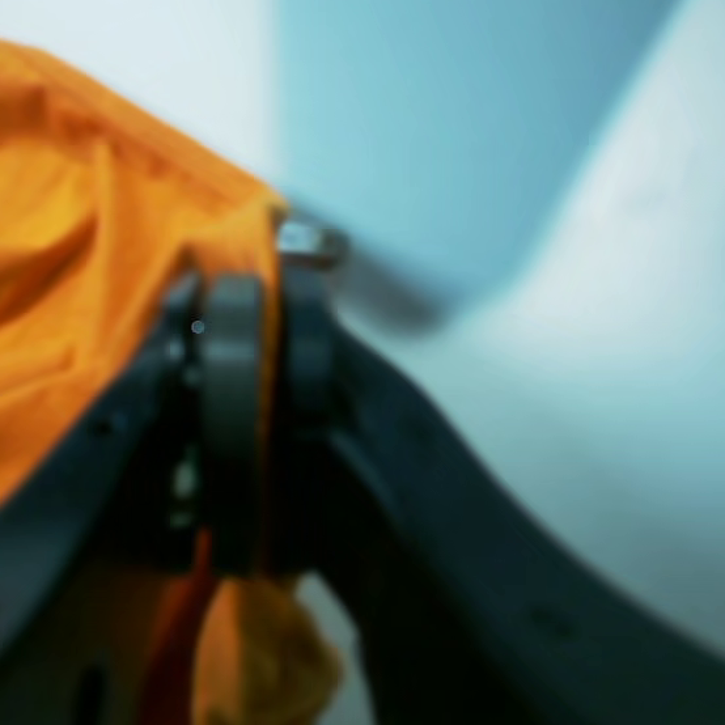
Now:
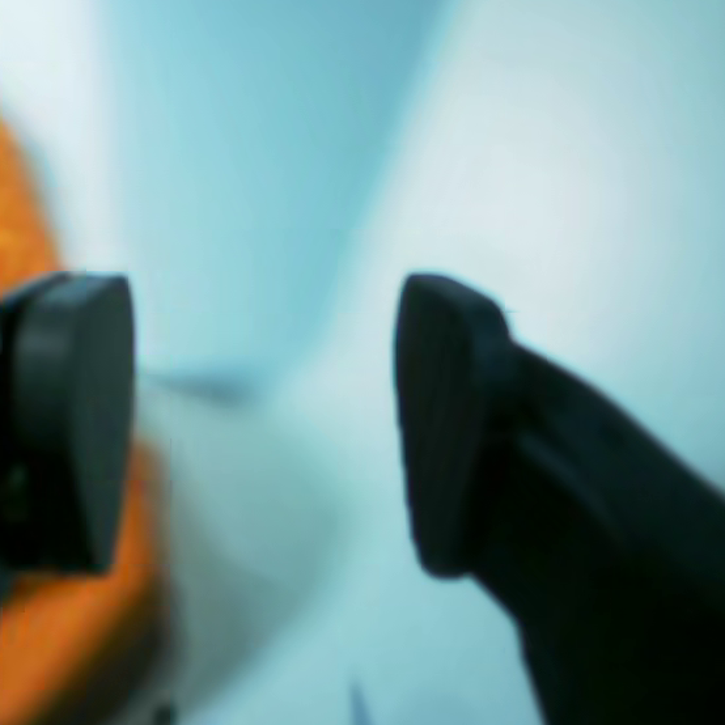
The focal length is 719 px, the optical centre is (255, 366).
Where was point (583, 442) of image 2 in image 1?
on the gripper
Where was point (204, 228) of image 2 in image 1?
[369, 117]
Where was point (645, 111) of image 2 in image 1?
out of view
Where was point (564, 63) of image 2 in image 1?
out of view
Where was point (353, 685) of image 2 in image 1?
hidden
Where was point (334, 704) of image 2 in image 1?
hidden
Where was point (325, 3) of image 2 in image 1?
out of view
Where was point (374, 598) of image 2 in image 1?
hidden
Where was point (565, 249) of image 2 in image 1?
out of view
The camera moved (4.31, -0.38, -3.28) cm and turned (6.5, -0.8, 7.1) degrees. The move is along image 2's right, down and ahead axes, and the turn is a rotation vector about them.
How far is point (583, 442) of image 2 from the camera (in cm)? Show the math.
Same point in image 1: it moves with the camera, so can't triangulate
Estimated depth ~ 7.3 cm
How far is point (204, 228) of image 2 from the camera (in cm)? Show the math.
Same point in image 1: (369, 117)
Lens distortion: small
With the camera's turn undone = (369, 117) rotated by (-6.5, 0.8, -7.1) degrees = (350, 192)
Shift in x = 350 - 204 = 146 px
Pixels from centre = 350 - 255 = 95 px
Depth = (focal length * move right - pixels from centre * move ahead) / shift = (719 * 4.31 - 95 * (-3.28)) / 146 = (3098.89 - (-311.6)) / 146 = 3410.49 / 146 = 23.4 cm
